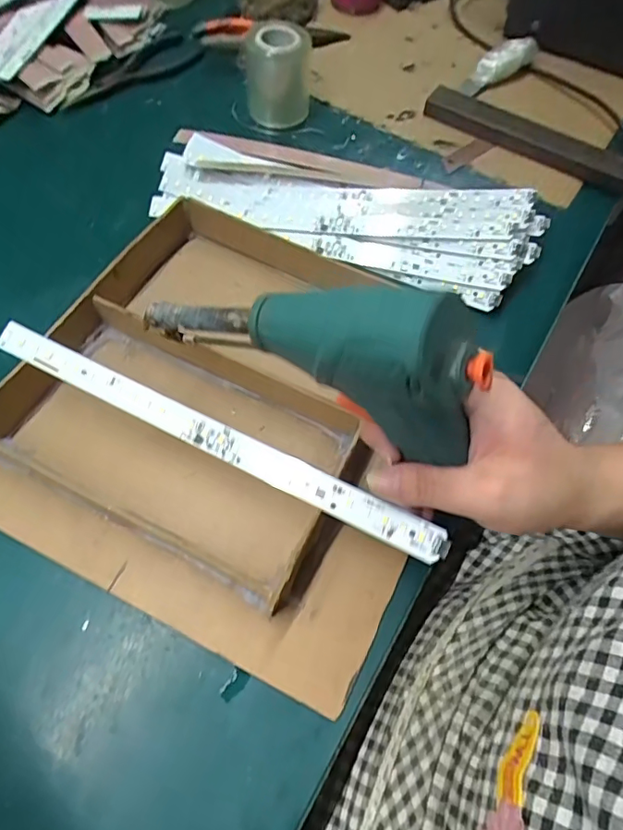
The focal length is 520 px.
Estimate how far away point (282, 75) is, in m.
0.450
